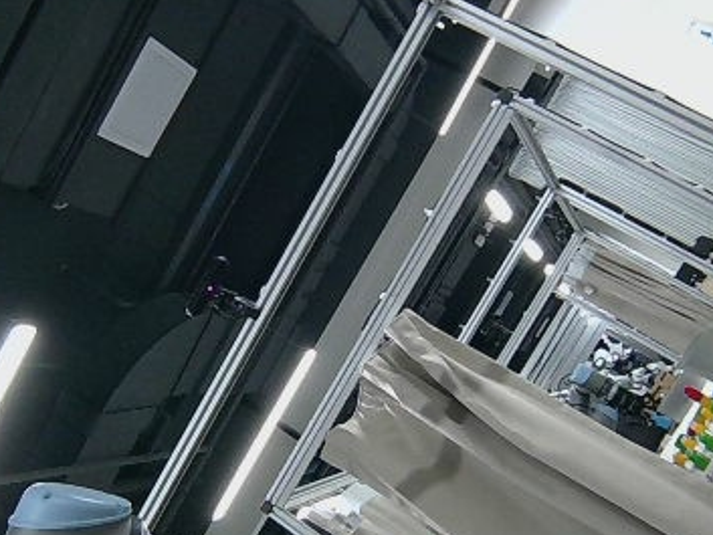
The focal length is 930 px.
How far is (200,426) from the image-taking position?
1701 millimetres

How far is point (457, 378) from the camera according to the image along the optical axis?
2.145 meters

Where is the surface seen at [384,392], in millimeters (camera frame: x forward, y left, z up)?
(2237, -68, -302)

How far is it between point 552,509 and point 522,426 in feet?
0.652

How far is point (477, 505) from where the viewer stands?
2146mm

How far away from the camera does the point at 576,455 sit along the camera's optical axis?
6.632 feet

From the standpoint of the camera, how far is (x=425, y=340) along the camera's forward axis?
218.9 cm

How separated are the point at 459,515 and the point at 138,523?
1.285 metres

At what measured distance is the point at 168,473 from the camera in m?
1.711

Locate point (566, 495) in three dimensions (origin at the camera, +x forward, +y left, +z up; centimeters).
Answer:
(204.5, -46.4, -50.4)

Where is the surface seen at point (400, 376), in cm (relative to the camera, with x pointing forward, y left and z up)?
(221.4, -10.6, -26.0)

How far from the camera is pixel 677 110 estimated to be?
1.521 metres

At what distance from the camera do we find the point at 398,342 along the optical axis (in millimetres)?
2197

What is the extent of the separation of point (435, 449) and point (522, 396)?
9.70 inches

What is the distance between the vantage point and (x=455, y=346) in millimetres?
2204
